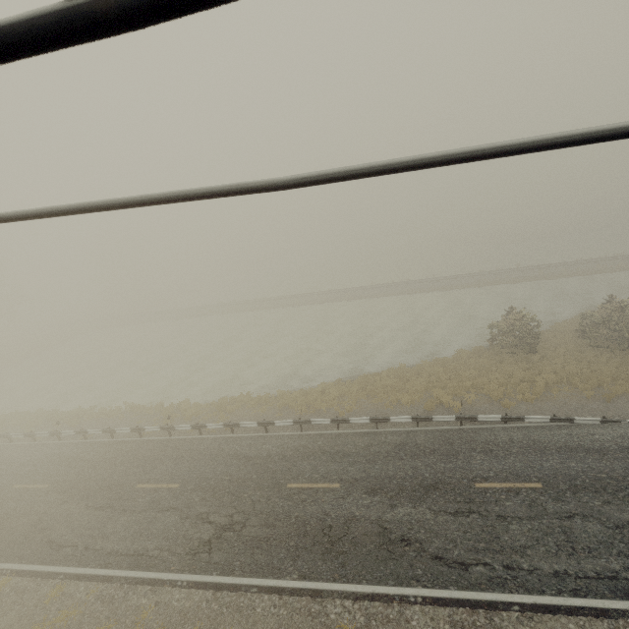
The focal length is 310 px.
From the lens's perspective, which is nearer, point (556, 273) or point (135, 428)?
point (135, 428)

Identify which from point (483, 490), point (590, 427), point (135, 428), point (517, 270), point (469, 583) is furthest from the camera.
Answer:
point (517, 270)

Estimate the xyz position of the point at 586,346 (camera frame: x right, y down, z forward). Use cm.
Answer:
(1794, 211, 2077)

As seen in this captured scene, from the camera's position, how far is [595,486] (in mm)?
11031

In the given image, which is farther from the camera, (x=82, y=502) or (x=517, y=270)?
(x=517, y=270)

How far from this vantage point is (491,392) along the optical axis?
1697 cm

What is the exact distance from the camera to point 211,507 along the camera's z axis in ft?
42.3

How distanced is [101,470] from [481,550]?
17.5 metres

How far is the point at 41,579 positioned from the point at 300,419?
37.1 ft

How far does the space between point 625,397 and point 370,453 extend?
1309cm

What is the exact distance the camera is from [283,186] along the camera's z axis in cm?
191

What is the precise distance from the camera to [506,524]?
10.3m

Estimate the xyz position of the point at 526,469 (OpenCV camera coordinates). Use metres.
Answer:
(8.19, 5.99, 12.16)

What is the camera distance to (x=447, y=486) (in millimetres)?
12016

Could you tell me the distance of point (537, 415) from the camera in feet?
50.4

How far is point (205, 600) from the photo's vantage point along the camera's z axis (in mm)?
9820

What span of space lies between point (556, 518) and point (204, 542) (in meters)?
12.1

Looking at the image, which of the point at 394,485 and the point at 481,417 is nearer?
the point at 394,485

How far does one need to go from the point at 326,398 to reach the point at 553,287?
31.3 metres

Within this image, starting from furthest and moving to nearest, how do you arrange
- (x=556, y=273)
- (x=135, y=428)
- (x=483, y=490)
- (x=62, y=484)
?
(x=556, y=273) > (x=135, y=428) > (x=62, y=484) > (x=483, y=490)
